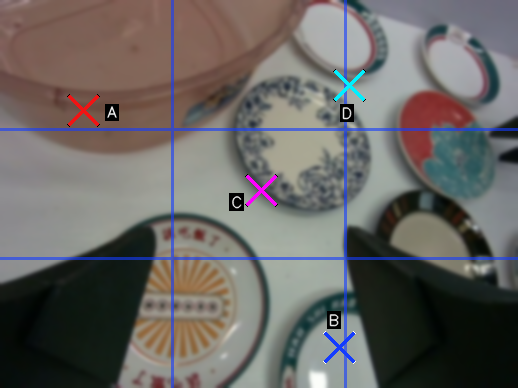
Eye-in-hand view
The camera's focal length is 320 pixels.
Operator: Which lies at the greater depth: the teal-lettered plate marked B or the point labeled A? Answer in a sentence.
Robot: For the teal-lettered plate marked B versus the point labeled A, the deeper object is the teal-lettered plate marked B.
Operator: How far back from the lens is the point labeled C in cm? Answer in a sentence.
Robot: Seen from the camera, the point labeled C lies at a depth of 43.2 cm.
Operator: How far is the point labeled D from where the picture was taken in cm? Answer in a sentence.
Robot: From where the picture was taken, the point labeled D is about 54.6 cm away.
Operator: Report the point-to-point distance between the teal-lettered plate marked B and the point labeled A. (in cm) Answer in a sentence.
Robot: The teal-lettered plate marked B and the point labeled A are 38.2 cm apart.
